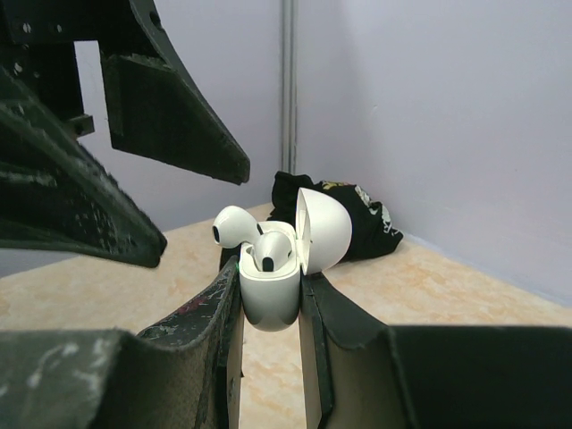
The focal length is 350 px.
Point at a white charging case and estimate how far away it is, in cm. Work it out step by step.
Position in the image: (320, 239)
Edge pixels: (245, 314), (331, 198)
Span in pixels = sqrt((331 - 245)^2 + (314 - 198)^2) = 144 px
True span: about 4.9 cm
Depth = focal length * true span / span in pixels = 350 * 4.9 / 144 = 11.9 cm
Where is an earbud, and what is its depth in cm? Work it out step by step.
Position in the image: (235, 227)
Edge pixels: (220, 244), (249, 214)
Span in pixels = sqrt((249 - 220)^2 + (244 - 214)^2) = 42 px
True span: about 1.5 cm
Depth = focal length * true span / span in pixels = 350 * 1.5 / 42 = 12.5 cm
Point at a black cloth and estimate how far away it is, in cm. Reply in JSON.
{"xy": [376, 239], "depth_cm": 65.5}
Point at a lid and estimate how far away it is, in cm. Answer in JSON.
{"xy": [323, 219], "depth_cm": 11.4}
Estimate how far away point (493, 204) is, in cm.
59.1
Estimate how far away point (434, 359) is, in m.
0.032
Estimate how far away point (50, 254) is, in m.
0.682
